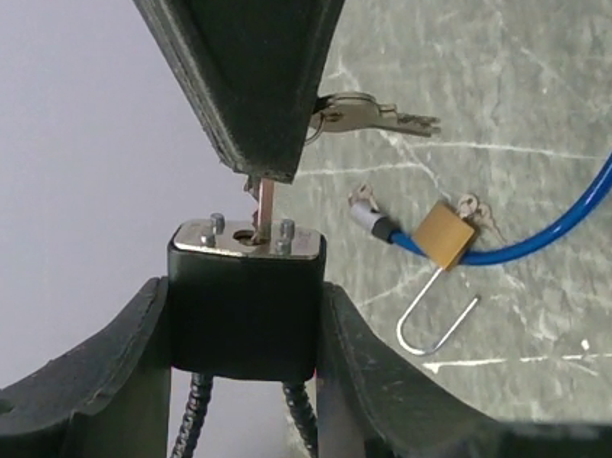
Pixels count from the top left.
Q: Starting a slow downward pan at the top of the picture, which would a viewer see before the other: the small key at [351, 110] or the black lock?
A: the small key
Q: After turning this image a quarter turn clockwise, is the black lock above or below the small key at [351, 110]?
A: above
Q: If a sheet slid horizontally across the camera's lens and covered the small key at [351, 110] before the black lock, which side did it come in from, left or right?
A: right
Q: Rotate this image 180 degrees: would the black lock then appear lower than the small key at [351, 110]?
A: no
